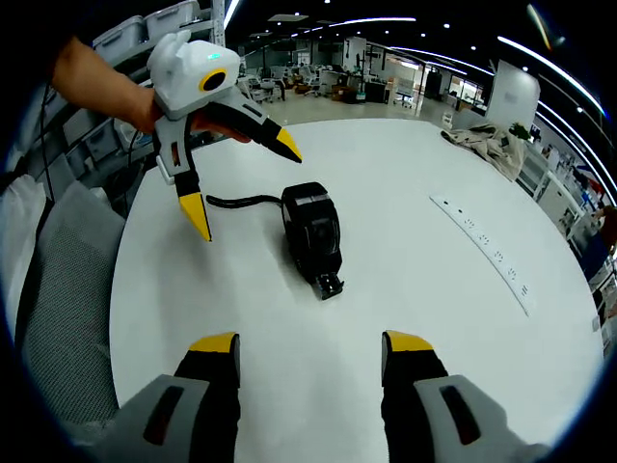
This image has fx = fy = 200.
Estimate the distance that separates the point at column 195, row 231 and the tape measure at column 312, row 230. Roughly 20 cm
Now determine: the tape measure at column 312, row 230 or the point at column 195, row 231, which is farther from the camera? The point at column 195, row 231
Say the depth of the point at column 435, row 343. Roughly 17 cm
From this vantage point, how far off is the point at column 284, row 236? Roughly 27 cm
